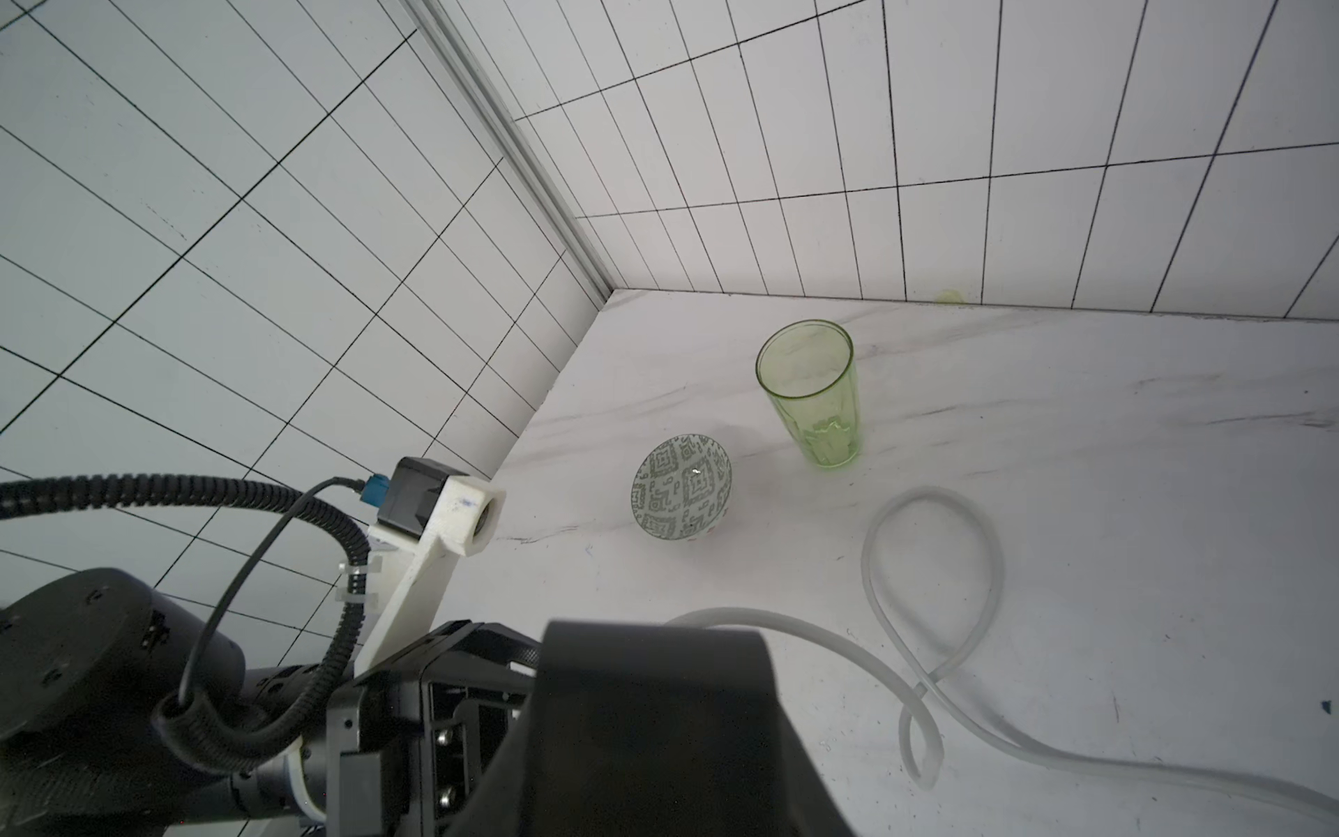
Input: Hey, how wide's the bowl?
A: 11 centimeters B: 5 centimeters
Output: A: 11 centimeters
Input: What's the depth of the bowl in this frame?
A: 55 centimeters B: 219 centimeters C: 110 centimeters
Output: A: 55 centimeters
